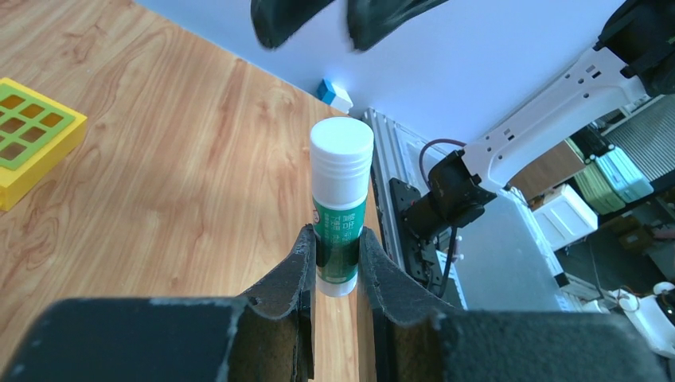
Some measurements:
Is the green glue stick at (341, 135) small enough across to fit a 4 centimeters opening? True or false? True
